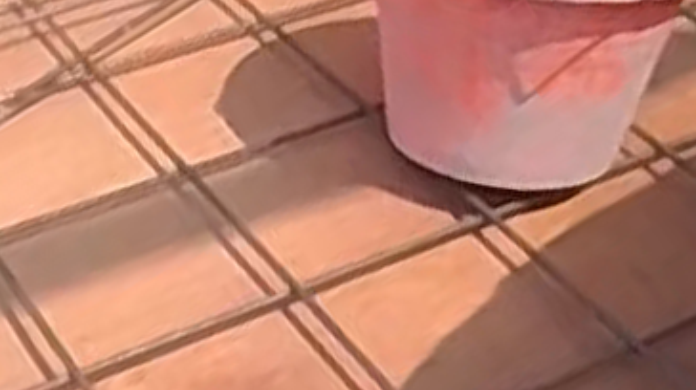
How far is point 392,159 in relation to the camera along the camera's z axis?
3.521ft

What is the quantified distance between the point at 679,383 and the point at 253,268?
0.286 m

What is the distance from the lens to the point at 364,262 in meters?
0.989

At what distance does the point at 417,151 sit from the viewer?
1.009m

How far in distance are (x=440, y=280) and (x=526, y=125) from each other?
0.118 m

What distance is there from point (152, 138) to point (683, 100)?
41.6 cm

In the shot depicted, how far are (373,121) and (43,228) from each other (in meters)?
0.261

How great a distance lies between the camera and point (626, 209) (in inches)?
42.01

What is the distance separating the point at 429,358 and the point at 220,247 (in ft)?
0.561

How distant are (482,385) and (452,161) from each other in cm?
17.9

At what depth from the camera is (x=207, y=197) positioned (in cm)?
104.0

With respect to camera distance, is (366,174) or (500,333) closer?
(500,333)

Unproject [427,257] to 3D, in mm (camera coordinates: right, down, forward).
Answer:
(54, 42, 995)

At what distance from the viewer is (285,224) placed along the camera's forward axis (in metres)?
1.020

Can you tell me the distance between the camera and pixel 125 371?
904mm

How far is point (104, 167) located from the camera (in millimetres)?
1058

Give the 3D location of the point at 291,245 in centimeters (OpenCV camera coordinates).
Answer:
(-3.9, 3.5, 100.1)

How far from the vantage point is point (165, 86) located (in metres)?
1.157

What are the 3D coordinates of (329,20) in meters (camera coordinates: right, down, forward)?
(-0.016, -0.149, 1.248)

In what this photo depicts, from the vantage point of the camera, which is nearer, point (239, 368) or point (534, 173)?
point (239, 368)
